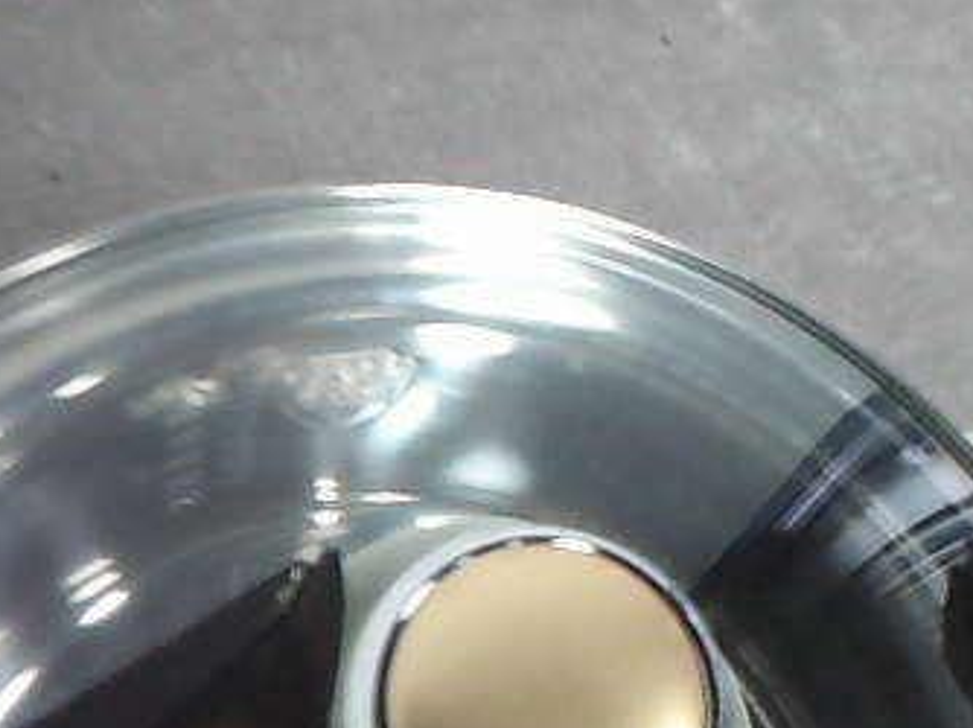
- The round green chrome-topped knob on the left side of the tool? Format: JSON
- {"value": true}
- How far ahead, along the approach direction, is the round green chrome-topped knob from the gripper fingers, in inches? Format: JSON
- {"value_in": 0.5}
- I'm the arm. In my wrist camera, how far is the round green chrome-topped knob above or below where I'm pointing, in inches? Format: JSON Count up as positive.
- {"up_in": -0.9}
